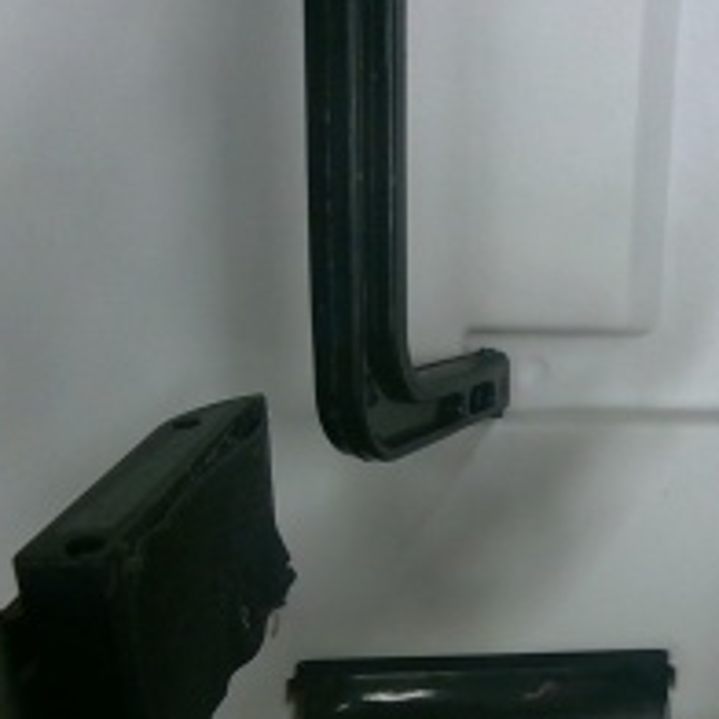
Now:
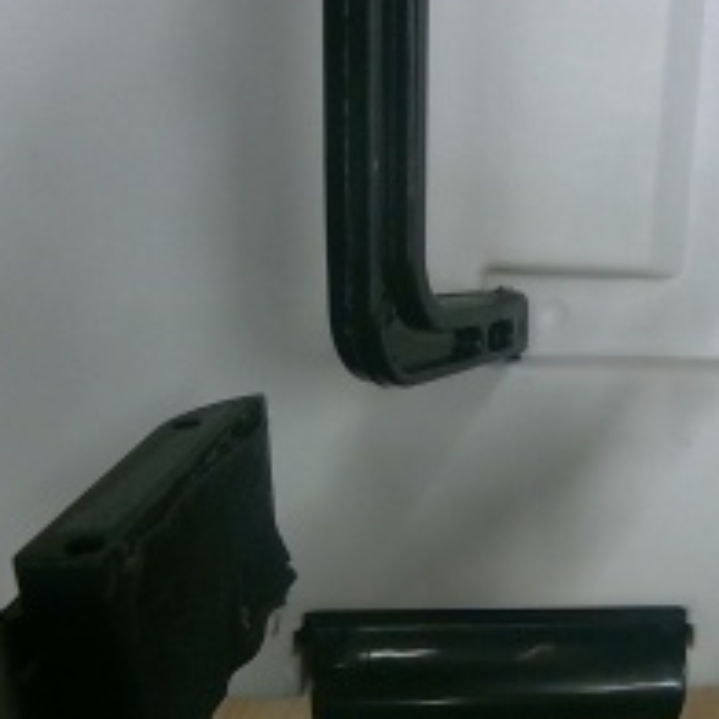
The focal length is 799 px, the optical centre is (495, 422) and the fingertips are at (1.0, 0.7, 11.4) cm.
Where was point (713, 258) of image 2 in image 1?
[688, 312]
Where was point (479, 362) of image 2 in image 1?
[462, 425]
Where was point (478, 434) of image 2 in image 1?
[464, 490]
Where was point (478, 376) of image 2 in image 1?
[461, 437]
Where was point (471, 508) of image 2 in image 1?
[459, 559]
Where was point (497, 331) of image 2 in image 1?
[478, 394]
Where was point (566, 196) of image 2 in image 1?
[544, 259]
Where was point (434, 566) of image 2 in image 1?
[426, 615]
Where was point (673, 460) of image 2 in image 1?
[654, 509]
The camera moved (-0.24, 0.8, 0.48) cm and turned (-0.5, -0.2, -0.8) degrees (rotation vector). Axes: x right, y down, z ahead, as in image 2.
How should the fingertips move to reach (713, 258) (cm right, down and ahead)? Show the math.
Match in image 1: (688, 312)
Lens distortion: small
With the camera's turn undone = (688, 312) rotated by (0.5, 0.2, 0.8) degrees = (693, 308)
Parallax in y = 308 - 258 = 50 px
Pixels from centre = 308 - 422 = -114 px
Depth = (focal length * move down - pixels from centre * move ahead) / parallax = (799 * 0.8 - (-114) * 0.48) / 50 = (639.2 - (-54.72)) / 50 = 693.92 / 50 = 13.9 cm
Right of the camera = (x - centre x) * depth / focal length = (713 - 495) * 13.9 / 799 = 3.8 cm
Down from the camera = (y - centre y) * depth / focal length = (258 - 422) * 13.9 / 799 = -2.9 cm
Offset = (right, down, depth) - fingertips = (3.8, -2.9, 13.9) - (1.0, 0.7, 11.4) = (2.8, -3.6, 2.5) cm
Between the fingers? no
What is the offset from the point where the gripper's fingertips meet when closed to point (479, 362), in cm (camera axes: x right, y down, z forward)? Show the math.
Match in image 1: (462, 425)
Lens distortion: small
With the camera's turn undone = (462, 425) rotated by (0.5, 0.2, 0.8) degrees = (465, 418)
Parallax in y = 418 - 362 = 56 px
Pixels from centre = 418 - 422 = -4 px
Depth = (focal length * move down - pixels from centre * move ahead) / parallax = (799 * 0.8 - (-4) * 0.48) / 56 = (639.2 - (-1.92)) / 56 = 641.12 / 56 = 11.4 cm
Right of the camera = (x - centre x) * depth / focal length = (479 - 495) * 11.4 / 799 = -0.2 cm
Down from the camera = (y - centre y) * depth / focal length = (362 - 422) * 11.4 / 799 = -0.9 cm
Offset = (right, down, depth) - fingertips = (-0.2, -0.9, 11.4) - (1.0, 0.7, 11.4) = (-1.2, -1.6, 0.0) cm
Between the fingers? maybe
